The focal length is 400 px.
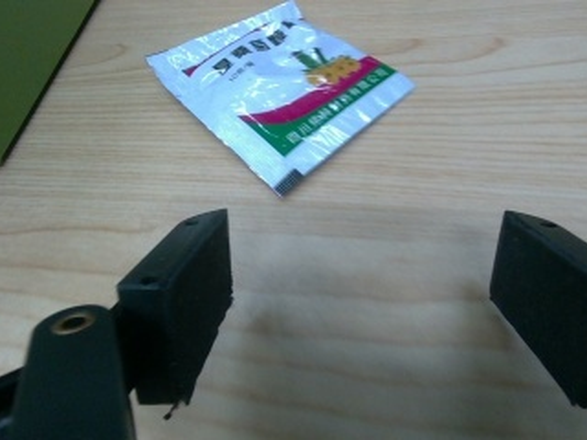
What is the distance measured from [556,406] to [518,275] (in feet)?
0.121

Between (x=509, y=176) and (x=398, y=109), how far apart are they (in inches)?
1.83

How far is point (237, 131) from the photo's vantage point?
0.143 metres

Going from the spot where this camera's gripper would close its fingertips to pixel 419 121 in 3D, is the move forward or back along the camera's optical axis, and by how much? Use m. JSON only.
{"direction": "forward", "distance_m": 0.030}

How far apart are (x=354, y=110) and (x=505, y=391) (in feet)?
0.328

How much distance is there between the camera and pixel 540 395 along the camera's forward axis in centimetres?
9.1

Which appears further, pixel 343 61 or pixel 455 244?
pixel 343 61

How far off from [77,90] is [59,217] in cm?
6.8

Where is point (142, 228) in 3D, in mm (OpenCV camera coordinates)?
(-50, 3, 136)

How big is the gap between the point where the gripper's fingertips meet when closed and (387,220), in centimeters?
1.8

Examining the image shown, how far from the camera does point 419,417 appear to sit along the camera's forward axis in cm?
9.4

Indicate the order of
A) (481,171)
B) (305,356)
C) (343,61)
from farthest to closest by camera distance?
(343,61), (481,171), (305,356)

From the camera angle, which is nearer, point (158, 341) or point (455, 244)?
point (158, 341)

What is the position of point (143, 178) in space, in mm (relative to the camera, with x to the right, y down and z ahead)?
(-54, -15, 148)

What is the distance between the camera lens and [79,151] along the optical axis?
0.161 m

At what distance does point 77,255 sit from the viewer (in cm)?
13.5

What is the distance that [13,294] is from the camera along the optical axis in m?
0.131

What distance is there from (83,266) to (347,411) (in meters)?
0.093

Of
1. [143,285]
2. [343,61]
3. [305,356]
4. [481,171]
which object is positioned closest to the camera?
[143,285]

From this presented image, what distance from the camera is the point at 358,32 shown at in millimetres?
172

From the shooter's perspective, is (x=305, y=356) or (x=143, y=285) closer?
(x=143, y=285)

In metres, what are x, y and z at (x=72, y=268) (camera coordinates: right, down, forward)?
(-0.071, 0.016, 0.133)

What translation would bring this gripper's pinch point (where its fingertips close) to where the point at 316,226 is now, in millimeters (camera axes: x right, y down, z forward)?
(-10, -4, 14)

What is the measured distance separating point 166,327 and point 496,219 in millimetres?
98

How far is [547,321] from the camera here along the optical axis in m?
0.071

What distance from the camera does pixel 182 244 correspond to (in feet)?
0.259

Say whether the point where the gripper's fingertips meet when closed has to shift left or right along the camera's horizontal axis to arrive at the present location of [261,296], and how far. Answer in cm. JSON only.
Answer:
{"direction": "left", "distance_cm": 2.6}
